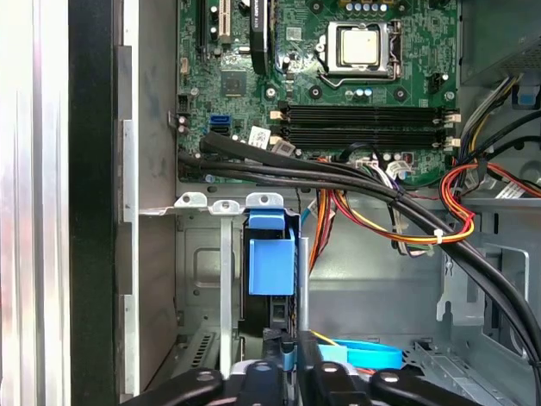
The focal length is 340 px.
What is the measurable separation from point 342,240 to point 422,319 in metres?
0.11

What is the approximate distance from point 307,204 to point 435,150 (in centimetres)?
13.1

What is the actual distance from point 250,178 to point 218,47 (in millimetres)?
139

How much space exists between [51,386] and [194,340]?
6.35 inches

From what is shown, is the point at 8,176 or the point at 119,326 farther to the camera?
the point at 8,176

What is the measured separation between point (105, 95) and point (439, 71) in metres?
0.28

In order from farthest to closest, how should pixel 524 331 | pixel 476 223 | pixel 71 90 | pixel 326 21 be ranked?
pixel 326 21, pixel 476 223, pixel 524 331, pixel 71 90

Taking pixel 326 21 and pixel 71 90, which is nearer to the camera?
pixel 71 90

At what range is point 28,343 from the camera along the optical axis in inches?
12.49

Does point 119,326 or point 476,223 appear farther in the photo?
point 476,223

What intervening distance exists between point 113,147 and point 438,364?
28.8 cm

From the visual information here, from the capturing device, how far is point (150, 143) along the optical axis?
8.97 inches

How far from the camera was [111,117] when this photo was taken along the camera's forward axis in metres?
0.14

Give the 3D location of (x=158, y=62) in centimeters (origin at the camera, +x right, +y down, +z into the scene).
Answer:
(-8.0, -10.1, 24.6)

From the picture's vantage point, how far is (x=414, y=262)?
1.042 feet

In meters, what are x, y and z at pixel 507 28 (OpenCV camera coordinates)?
(0.174, -0.128, 0.250)

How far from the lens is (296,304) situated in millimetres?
170

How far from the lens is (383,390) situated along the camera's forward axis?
0.10 m

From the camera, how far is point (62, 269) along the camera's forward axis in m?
0.32

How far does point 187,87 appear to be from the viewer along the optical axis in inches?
11.64

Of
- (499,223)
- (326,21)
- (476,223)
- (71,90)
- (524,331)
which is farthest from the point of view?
(326,21)

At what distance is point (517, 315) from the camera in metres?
0.19

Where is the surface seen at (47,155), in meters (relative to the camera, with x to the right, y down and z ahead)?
(-0.207, -0.044, 0.314)
